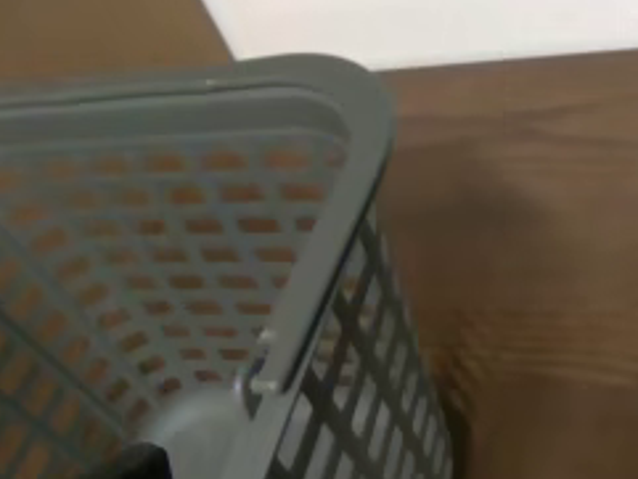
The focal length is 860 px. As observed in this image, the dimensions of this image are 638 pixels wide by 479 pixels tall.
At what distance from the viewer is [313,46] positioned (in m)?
0.885

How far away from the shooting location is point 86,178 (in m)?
0.492

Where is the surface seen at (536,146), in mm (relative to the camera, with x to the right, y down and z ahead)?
(183, -78, 710)

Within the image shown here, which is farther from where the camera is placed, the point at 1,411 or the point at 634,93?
the point at 634,93

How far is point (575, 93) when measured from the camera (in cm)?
73.7

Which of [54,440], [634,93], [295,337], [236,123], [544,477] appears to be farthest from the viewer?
[634,93]

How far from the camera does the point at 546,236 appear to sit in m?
0.640

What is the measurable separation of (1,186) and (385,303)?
0.776 feet

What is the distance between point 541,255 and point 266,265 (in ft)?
0.783

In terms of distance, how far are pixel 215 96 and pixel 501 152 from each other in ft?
1.203

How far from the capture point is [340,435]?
1.142 ft

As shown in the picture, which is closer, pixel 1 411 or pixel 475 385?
pixel 1 411

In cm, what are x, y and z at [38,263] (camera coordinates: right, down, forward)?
(-15.5, 1.2, 53.8)

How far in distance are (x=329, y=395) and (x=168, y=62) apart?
0.560m

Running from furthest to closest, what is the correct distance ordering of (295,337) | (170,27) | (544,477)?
1. (170,27)
2. (544,477)
3. (295,337)

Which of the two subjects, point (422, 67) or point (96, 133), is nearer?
point (96, 133)

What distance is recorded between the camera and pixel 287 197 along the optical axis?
17.89 inches

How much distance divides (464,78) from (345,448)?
0.533 m

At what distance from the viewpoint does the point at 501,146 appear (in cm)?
72.7

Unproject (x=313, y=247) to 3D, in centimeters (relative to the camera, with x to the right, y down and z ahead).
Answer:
(-0.1, 0.3, 31.4)

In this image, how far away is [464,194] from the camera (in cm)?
70.7

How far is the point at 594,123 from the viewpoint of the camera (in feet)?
2.301

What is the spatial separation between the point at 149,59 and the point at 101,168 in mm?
357
